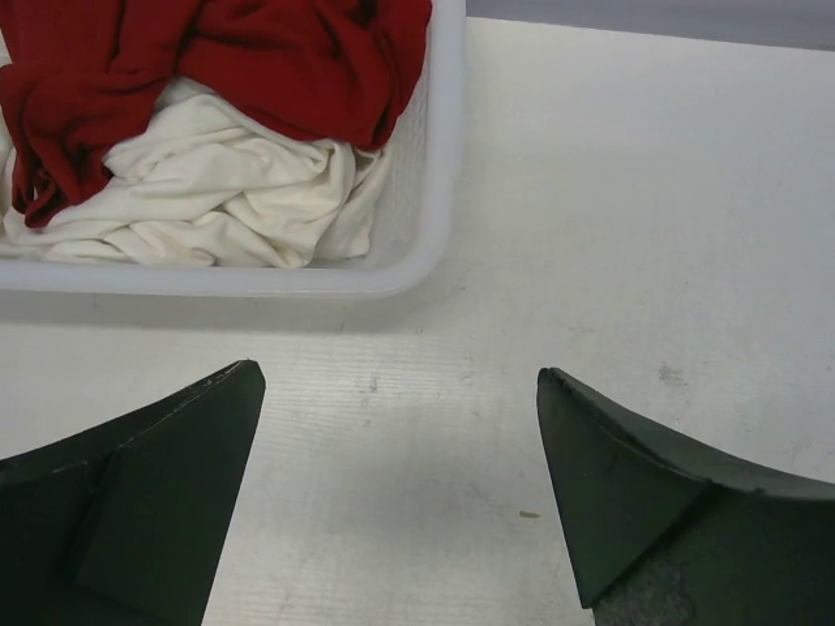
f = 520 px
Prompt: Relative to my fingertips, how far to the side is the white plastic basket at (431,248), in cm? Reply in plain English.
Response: With respect to the gripper tips, the lateral displacement of the white plastic basket at (431,248) is 1.1 cm to the right.

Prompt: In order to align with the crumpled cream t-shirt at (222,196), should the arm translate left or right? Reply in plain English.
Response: The lateral correction needed for the crumpled cream t-shirt at (222,196) is to the left.

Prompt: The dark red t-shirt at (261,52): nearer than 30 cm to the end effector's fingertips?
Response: yes

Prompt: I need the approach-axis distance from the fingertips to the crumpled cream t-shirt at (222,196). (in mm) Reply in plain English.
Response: In the pointing direction, the distance still to close between the jaws and the crumpled cream t-shirt at (222,196) is 142 mm.

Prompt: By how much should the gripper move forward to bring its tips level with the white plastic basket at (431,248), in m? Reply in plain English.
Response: Along the gripper's pointing direction, the white plastic basket at (431,248) lies ahead of the fingertips by 0.099 m.

